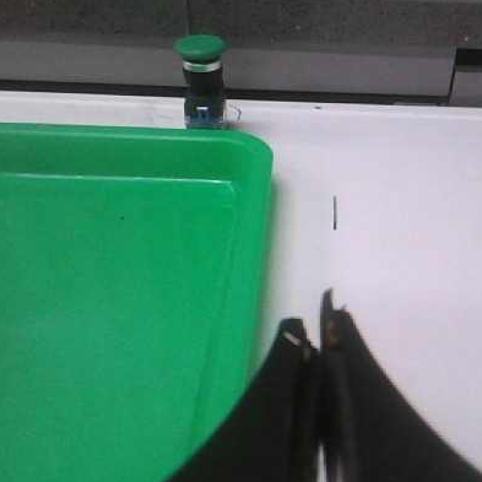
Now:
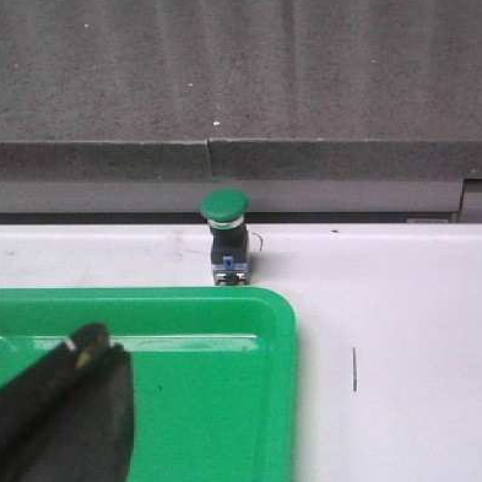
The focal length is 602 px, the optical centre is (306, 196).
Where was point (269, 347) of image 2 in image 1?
[241, 188]
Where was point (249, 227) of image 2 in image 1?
[227, 97]
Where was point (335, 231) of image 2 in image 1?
[318, 108]
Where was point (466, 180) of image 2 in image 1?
[458, 53]
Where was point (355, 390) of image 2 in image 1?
[335, 228]
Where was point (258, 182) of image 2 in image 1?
[238, 49]
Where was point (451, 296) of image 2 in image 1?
[439, 159]
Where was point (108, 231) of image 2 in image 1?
[75, 97]
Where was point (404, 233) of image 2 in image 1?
[391, 111]
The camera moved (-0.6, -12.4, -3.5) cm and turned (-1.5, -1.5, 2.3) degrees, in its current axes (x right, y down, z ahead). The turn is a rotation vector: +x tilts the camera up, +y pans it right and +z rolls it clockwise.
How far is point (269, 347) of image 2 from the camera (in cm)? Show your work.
Same point in image 1: (241, 188)
Lens distortion: small
Corrected for the turn = (241, 188) rotated by (1.5, 1.5, -2.3) degrees = (256, 175)
Shift in y = 175 - 347 = -172 px
Pixels from centre = 175 - 196 = -21 px
Depth = (focal length * move down - pixels from centre * move ahead) / shift = (602 * (-12.4) - (-21) * (-3.5)) / (-172) = (-7464.8 - 73.5) / (-172) = -7538.3 / (-172) = 43.8 cm
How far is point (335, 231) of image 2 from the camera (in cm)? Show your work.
Same point in image 1: (318, 108)
Lens distortion: small
Corrected for the turn = (318, 108) rotated by (1.5, 1.5, -2.3) degrees = (330, 91)
Shift in y = 91 - 231 = -140 px
Pixels from centre = 91 - 196 = -105 px
Depth = (focal length * move down - pixels from centre * move ahead) / shift = (602 * (-12.4) - (-105) * (-3.5)) / (-140) = (-7464.8 - 367.5) / (-140) = -7832.3 / (-140) = 55.9 cm
